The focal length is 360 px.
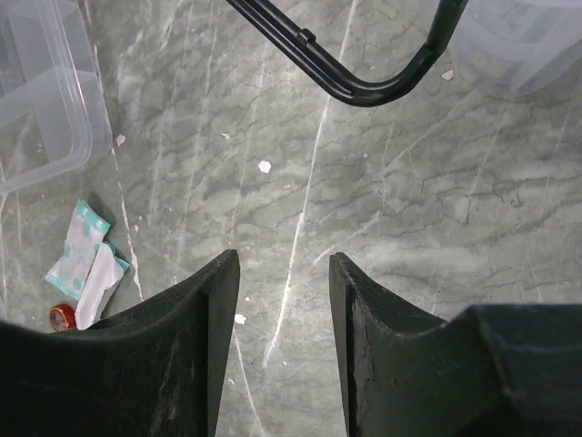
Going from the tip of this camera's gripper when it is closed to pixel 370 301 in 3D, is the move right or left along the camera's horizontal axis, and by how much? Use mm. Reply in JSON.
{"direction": "right", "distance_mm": 21}

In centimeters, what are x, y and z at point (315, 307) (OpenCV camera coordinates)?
(0.9, 5.0, 19.5)

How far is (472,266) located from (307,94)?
4.38 inches

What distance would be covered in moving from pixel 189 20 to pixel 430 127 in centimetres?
14.5

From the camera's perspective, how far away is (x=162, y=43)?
8.25 inches

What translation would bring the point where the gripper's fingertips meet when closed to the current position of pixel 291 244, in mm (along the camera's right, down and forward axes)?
(0, -1, 45)

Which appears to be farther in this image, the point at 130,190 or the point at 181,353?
the point at 130,190

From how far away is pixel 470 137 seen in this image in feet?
0.49

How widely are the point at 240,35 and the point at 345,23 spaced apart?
0.06 meters

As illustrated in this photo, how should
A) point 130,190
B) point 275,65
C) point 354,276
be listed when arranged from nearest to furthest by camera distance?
point 354,276
point 275,65
point 130,190

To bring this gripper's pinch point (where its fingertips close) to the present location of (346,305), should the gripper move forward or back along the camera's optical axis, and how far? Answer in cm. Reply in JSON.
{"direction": "back", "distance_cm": 4.6}

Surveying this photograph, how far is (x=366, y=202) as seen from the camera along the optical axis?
0.568ft

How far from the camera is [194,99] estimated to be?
206 mm

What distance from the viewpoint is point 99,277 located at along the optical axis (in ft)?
0.86

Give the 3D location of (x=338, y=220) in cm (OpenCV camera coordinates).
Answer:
(2.1, 0.2, 18.1)

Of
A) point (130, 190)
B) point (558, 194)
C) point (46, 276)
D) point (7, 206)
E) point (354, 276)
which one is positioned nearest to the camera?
point (354, 276)

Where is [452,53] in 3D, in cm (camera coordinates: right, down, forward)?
(6.4, -6.7, 14.7)

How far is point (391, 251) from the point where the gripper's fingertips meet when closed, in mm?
53

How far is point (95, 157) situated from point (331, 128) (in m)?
0.16

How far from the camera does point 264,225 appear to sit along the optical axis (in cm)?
20.0

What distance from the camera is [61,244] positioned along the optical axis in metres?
0.29

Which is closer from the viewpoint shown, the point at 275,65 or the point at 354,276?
the point at 354,276

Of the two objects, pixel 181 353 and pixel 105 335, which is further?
pixel 181 353

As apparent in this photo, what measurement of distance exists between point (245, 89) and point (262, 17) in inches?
3.69

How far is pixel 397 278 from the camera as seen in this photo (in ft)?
0.57

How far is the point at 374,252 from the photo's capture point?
17.6 cm

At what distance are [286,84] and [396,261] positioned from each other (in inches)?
4.08
